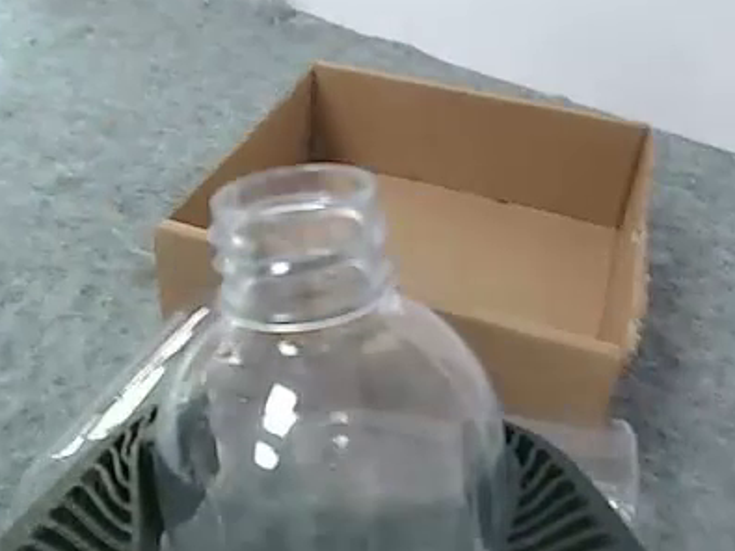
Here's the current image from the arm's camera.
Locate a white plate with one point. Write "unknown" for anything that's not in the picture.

unknown

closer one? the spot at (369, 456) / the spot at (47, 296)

That would be the spot at (369, 456).

